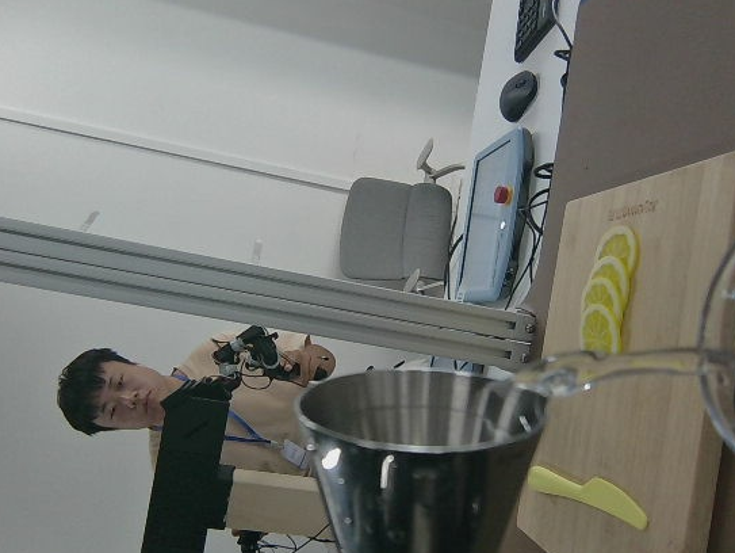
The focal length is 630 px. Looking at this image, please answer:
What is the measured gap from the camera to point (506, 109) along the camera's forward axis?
1.166 meters

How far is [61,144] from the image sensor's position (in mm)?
2490

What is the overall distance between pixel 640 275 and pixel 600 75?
0.874 feet

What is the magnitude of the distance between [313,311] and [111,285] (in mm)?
201

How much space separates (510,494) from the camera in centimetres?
21.2

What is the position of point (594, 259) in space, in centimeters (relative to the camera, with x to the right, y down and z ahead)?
(20.0, -1.5, 55.6)

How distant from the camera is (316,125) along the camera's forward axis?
2.692m

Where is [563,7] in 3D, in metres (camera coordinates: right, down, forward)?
(0.325, -0.445, 1.055)

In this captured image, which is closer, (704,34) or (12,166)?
(704,34)

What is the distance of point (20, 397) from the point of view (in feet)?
7.847

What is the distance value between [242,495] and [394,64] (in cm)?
208.1

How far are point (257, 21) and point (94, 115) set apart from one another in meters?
0.781

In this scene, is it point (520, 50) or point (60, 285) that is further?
point (520, 50)

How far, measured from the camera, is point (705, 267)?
0.422 metres

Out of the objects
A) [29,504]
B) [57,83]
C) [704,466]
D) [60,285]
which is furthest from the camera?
[57,83]

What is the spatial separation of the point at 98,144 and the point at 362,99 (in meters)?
1.099

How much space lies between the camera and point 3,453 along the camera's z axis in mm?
2362

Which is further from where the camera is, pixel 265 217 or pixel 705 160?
pixel 265 217

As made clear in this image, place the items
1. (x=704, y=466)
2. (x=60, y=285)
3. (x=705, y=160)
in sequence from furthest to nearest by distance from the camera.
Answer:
(x=60, y=285), (x=705, y=160), (x=704, y=466)

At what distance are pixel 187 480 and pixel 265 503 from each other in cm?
16.2

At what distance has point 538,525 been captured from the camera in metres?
0.576

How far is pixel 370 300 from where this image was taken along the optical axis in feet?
2.171

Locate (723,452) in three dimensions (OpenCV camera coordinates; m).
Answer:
(0.226, 0.111, 0.397)
